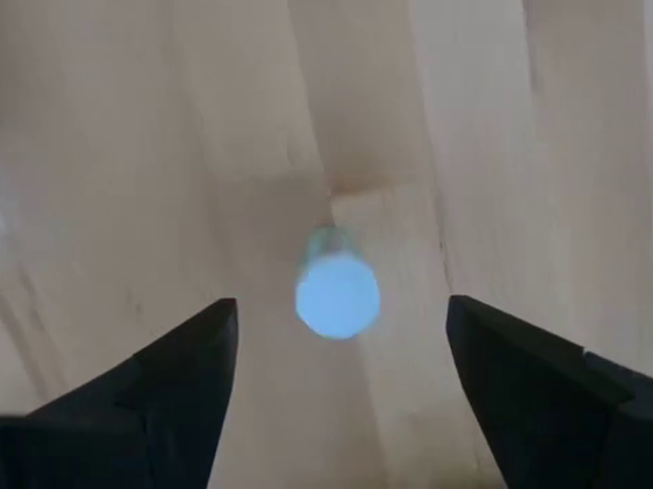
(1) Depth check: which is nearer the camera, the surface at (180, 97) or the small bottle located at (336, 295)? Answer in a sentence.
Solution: Depth-wise, of the surface at (180, 97) and the small bottle located at (336, 295), the nearer is the small bottle located at (336, 295).
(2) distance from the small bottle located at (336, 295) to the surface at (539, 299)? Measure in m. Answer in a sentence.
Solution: The distance from the small bottle located at (336, 295) to the surface at (539, 299) is 0.120m.
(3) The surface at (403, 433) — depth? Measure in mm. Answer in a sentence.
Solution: Relative to the camera, the surface at (403, 433) sits at a depth of 219mm.
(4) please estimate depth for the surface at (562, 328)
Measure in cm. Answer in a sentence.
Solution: Seen from the camera, the surface at (562, 328) lies at a depth of 21.0cm.
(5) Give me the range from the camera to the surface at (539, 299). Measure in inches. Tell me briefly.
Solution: The surface at (539, 299) sits 8.1in from the camera.
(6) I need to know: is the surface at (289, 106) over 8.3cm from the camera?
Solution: yes
